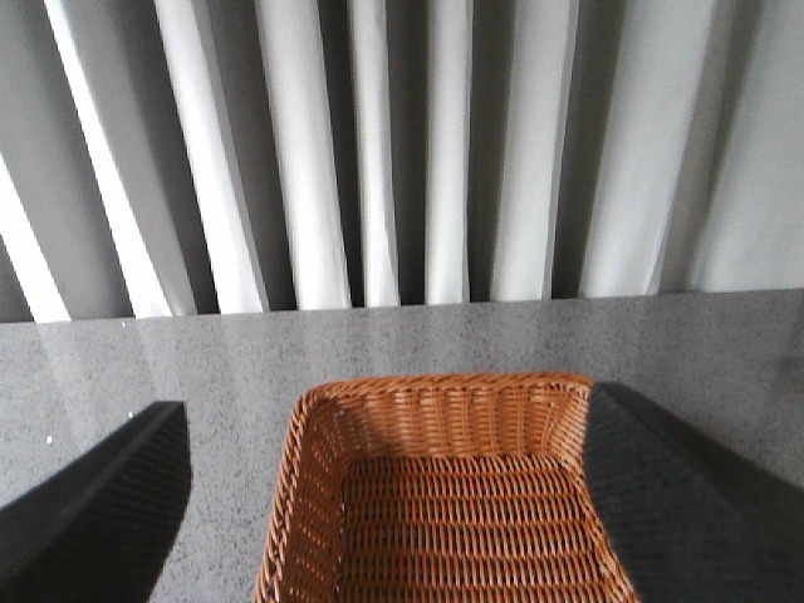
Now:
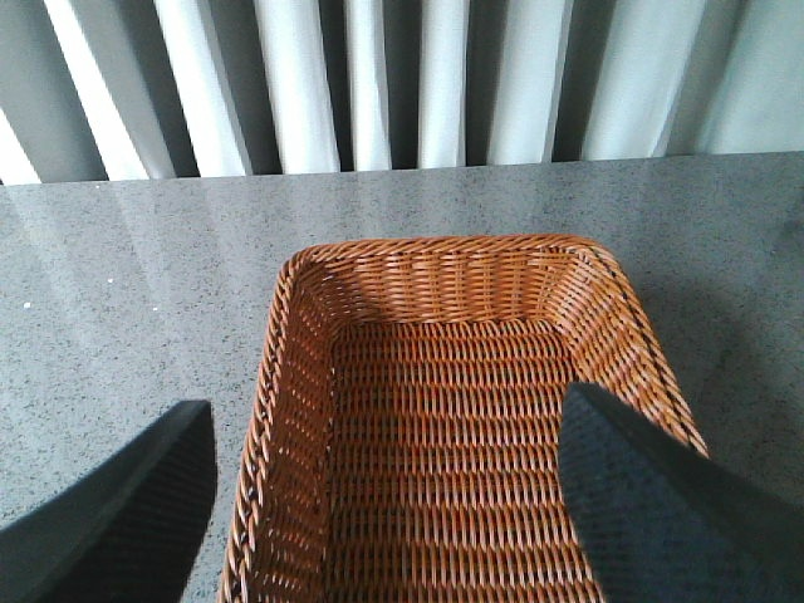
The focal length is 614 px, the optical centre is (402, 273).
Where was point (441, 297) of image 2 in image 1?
[448, 432]
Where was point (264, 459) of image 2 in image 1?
[275, 599]
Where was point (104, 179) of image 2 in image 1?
[131, 316]
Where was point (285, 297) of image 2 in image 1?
[299, 433]
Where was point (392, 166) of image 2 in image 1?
[401, 302]
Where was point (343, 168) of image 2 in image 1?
[354, 304]
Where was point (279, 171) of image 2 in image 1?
[294, 307]
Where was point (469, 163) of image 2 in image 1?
[473, 299]
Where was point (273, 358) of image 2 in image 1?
[285, 495]
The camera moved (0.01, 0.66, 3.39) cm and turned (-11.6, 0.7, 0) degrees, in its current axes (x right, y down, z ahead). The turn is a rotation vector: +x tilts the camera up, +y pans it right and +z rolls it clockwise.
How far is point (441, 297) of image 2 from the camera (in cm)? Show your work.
In image 1: (448, 432)
Lens distortion: small
Corrected for the turn = (448, 432) rotated by (11.6, -0.7, 0) degrees = (439, 304)
Shift in y = 304 − 297 = 7 px, too small to triangulate
Depth by eye ≈ 47.2 cm
